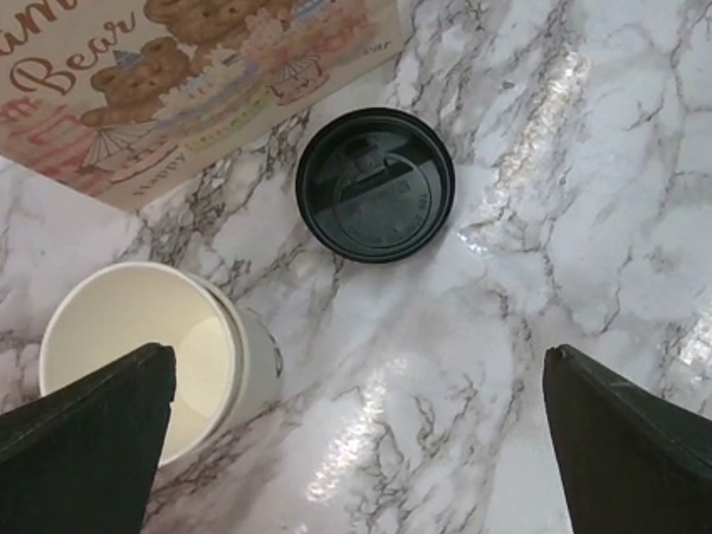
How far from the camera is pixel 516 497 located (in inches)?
14.54

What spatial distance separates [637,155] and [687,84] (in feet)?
0.178

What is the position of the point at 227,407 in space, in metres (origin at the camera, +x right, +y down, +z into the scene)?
(-0.054, 0.059, 0.280)

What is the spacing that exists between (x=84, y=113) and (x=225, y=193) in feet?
0.407

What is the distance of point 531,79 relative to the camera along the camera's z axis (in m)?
0.408

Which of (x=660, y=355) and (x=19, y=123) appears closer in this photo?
(x=19, y=123)

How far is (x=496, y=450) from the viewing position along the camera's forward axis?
37.5 centimetres

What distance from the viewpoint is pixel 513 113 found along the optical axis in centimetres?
40.6

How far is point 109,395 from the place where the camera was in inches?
4.60

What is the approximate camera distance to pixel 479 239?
0.397 metres

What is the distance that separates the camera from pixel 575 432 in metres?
0.123

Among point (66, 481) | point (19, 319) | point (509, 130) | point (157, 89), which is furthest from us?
point (19, 319)

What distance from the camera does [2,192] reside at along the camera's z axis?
453mm

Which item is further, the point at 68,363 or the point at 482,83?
the point at 482,83

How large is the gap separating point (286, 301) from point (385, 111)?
0.425 ft

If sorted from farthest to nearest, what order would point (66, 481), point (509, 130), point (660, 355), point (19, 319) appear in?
point (19, 319), point (509, 130), point (660, 355), point (66, 481)

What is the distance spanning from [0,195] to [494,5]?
35.1cm

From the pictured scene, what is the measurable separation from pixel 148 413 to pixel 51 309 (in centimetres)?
33.6

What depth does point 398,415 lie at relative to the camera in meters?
0.387

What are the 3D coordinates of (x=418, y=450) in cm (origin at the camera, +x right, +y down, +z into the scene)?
(3.7, 10.8, 38.2)

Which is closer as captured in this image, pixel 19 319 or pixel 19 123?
pixel 19 123

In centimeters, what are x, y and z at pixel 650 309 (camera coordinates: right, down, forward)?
(17.2, 2.5, 37.4)

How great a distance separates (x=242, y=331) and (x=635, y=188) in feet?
0.809
